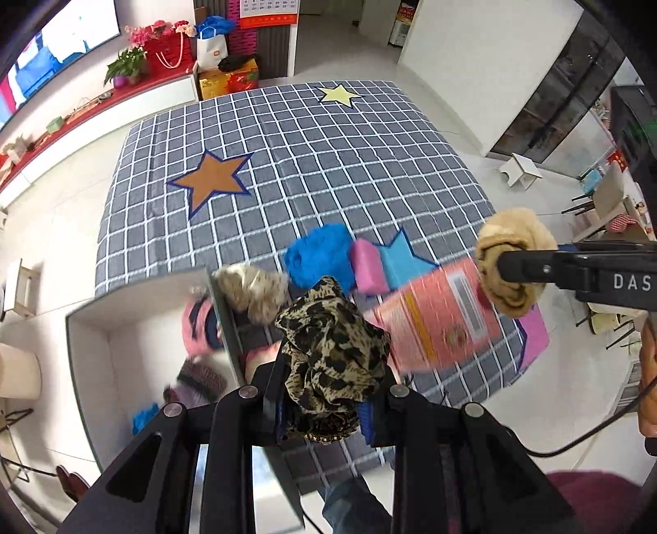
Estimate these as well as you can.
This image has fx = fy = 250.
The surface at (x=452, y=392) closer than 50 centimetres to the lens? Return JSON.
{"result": true}
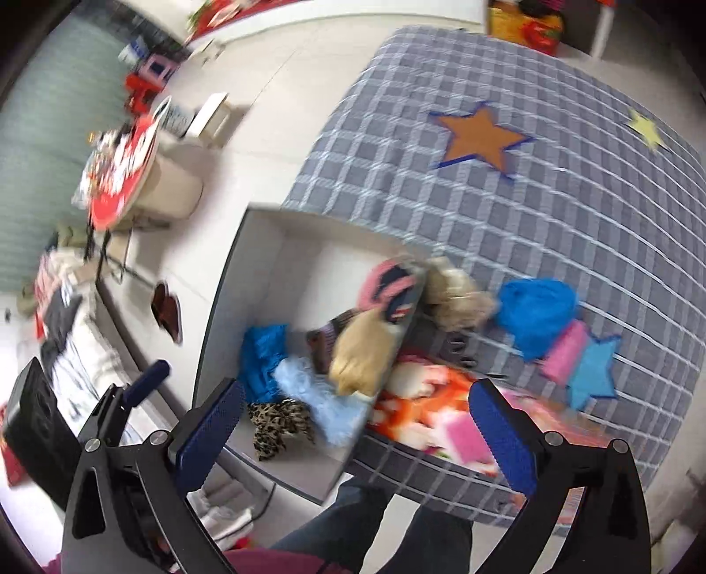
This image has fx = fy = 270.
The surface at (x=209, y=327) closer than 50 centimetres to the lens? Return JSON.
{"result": true}
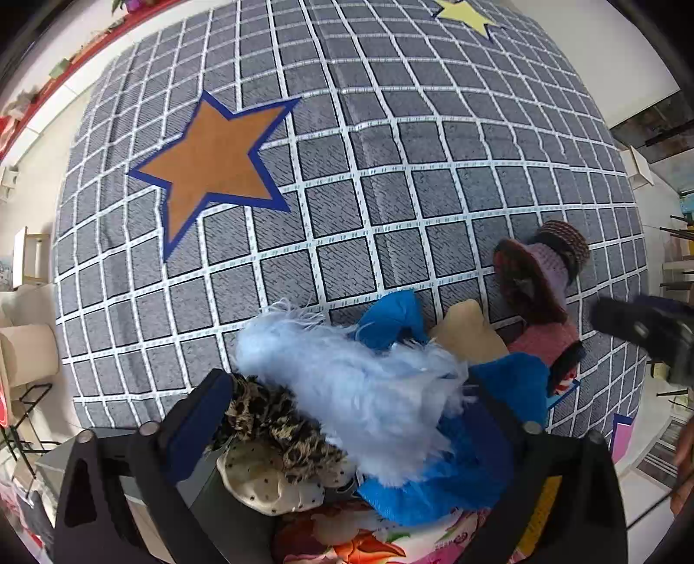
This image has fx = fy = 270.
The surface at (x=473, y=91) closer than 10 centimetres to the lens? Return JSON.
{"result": false}
